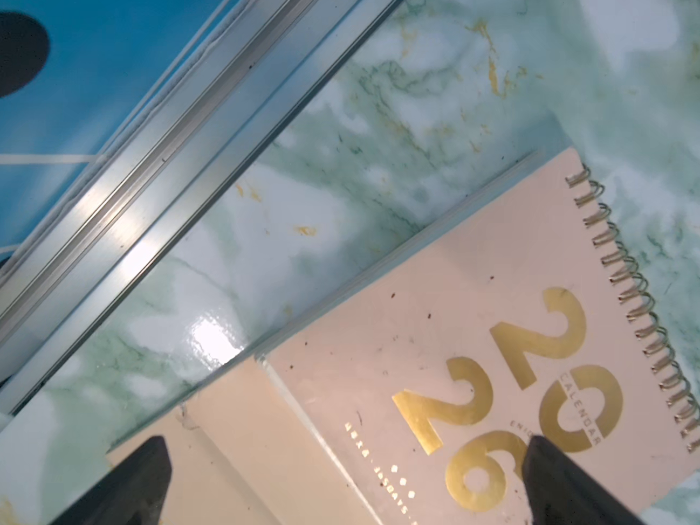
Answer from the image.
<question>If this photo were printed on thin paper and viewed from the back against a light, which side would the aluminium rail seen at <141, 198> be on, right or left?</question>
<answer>right</answer>
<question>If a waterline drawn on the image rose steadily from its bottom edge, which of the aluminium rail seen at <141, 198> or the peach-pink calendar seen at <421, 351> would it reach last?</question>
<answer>the aluminium rail</answer>
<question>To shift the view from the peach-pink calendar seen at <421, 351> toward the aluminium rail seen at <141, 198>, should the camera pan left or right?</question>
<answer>left</answer>
